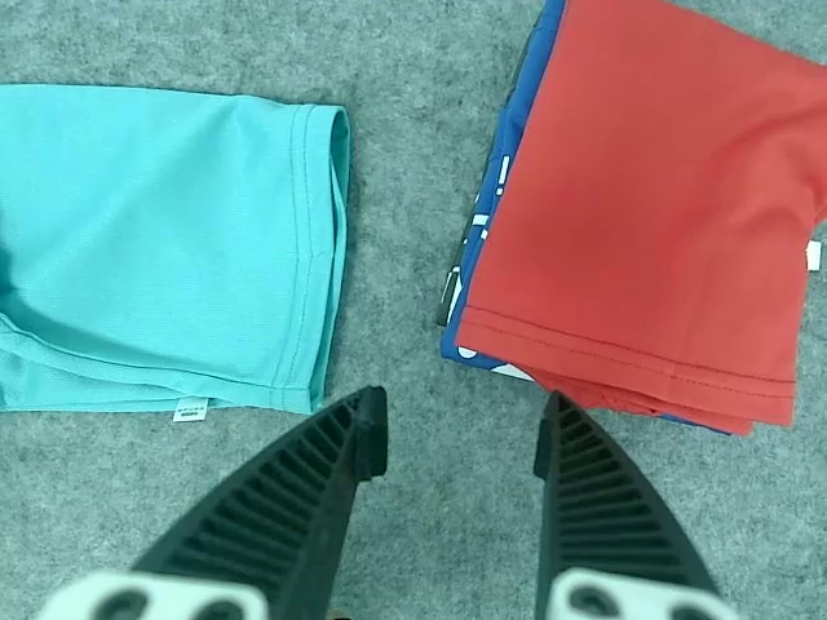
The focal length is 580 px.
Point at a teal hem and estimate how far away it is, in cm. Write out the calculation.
Location: (317, 258)
Endpoints: (301, 412), (324, 105)
Apparent size = sqrt((324 - 301)^2 + (412 - 105)^2) = 308 px
Actual size ≈ 13.8 cm
Depth = focal length * actual size / apparent size = 580 * 13.8 / 308 = 26.0 cm
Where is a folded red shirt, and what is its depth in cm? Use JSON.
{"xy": [659, 194], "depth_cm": 25.0}
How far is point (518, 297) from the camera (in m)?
0.248
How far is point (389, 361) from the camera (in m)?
0.286
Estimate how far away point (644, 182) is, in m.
0.249
